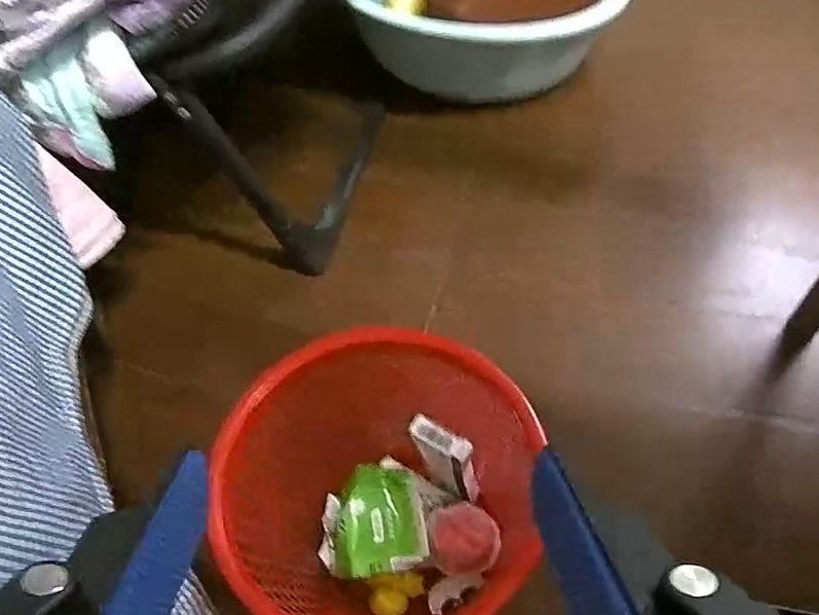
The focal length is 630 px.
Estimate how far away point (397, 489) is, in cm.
45.6
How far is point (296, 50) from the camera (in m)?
0.880
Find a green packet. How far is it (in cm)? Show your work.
Pixel: (378, 530)
Edge pixels: (334, 521), (424, 521)
Size in the image = 424 − 334 = 90 px
Real size ≈ 6.6 cm
Distance = focal length × real size / size in the image = 630 × 6.6 / 90 = 46.2 cm
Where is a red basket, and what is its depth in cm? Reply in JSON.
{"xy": [338, 404], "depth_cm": 44.5}
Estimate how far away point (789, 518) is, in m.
0.447
